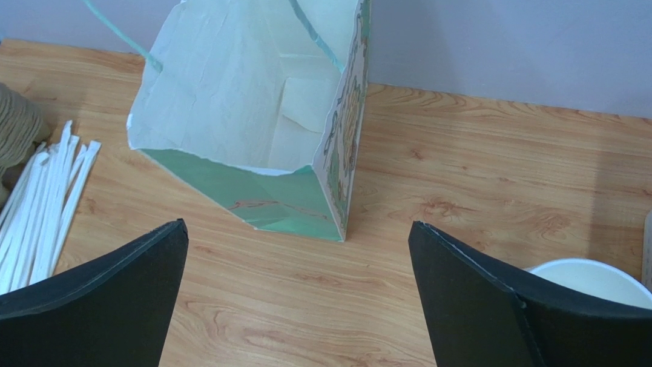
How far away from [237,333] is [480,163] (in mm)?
350

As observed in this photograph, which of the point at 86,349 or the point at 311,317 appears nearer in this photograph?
the point at 86,349

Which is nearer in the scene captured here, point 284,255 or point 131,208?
point 284,255

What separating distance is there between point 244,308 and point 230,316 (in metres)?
0.019

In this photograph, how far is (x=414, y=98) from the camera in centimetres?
51.0

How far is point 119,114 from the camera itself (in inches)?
21.88

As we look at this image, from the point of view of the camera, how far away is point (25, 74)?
1.969 feet

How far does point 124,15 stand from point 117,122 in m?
0.150

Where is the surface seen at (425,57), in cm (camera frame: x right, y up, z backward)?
(11.1, 14.1, -44.7)

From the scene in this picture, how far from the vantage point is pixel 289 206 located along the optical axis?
1.076 ft

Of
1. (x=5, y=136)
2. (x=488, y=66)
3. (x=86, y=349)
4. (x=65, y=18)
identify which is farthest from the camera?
(x=65, y=18)

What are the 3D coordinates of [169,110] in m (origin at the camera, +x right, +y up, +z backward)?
(-0.106, 0.049, -0.258)

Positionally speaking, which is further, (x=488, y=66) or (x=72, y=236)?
(x=72, y=236)

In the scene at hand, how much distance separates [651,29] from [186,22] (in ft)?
1.260

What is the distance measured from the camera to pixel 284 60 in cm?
50.9

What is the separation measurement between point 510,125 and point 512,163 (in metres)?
0.048

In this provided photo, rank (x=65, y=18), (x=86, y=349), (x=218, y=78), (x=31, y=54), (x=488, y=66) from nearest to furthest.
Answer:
(x=86, y=349), (x=218, y=78), (x=488, y=66), (x=65, y=18), (x=31, y=54)

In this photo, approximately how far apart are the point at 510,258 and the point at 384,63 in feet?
0.866

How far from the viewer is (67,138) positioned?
0.543 metres

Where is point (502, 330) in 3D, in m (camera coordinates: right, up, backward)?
(0.037, -0.031, -0.084)

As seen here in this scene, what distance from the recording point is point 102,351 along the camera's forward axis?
8.4 centimetres

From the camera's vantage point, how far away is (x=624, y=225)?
43.8cm

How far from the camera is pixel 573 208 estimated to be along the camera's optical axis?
44.9 centimetres
